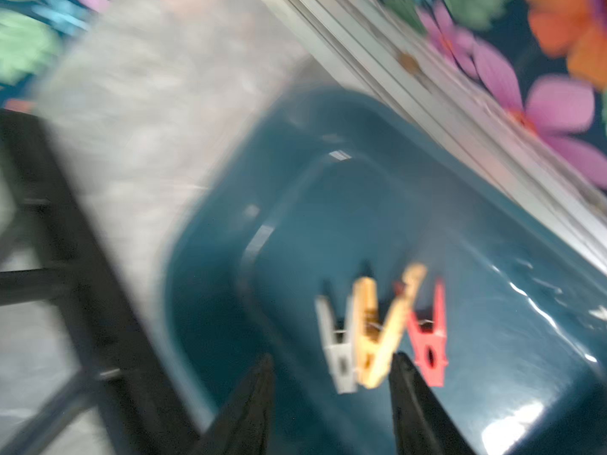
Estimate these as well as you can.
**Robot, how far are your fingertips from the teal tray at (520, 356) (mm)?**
132 mm

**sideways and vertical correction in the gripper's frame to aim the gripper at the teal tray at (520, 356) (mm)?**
right 110 mm / down 55 mm

